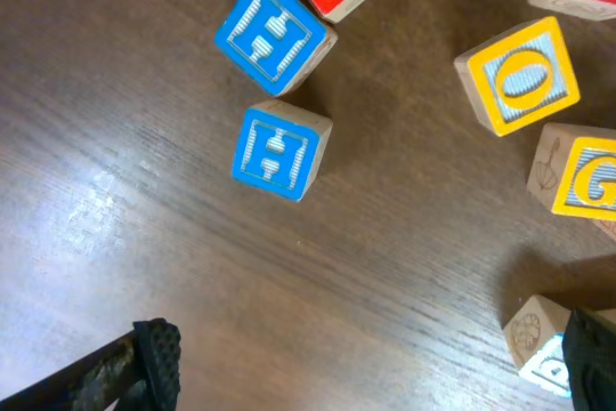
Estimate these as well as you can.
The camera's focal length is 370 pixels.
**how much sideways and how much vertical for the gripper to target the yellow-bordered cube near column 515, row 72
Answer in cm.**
I'd say 5.4cm right and 5.8cm up.

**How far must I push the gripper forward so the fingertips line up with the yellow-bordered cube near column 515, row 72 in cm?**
6.2cm or so.

